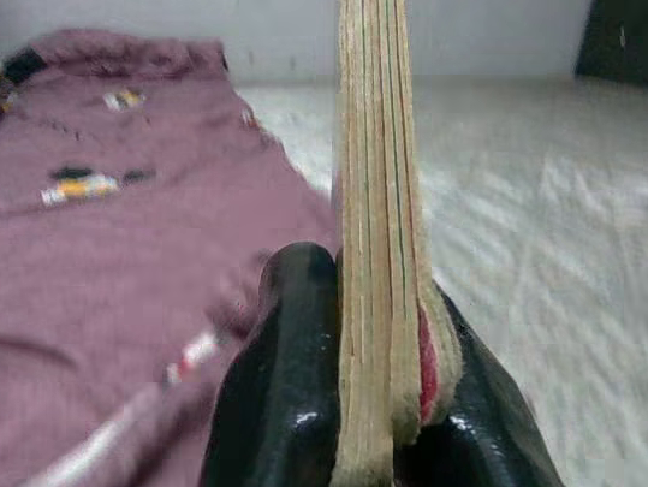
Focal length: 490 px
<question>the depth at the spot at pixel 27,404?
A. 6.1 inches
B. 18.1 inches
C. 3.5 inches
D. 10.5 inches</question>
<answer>D</answer>
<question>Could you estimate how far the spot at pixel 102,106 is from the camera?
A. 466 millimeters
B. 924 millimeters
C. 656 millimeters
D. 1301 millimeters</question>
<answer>B</answer>
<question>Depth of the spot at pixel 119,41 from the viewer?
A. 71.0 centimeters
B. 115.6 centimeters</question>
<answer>B</answer>
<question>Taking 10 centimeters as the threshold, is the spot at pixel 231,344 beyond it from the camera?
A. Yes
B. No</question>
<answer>A</answer>
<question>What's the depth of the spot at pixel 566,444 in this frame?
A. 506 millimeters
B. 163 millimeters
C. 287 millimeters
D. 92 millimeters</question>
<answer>C</answer>
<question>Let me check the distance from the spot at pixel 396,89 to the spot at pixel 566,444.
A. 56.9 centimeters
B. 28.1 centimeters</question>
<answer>B</answer>
